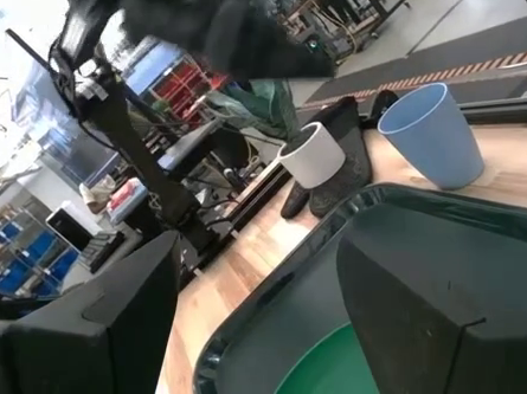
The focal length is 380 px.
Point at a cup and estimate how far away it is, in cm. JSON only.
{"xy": [424, 126], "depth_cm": 39.9}
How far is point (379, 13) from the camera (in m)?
4.985
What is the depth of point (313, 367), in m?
0.335
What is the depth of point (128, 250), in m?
1.397
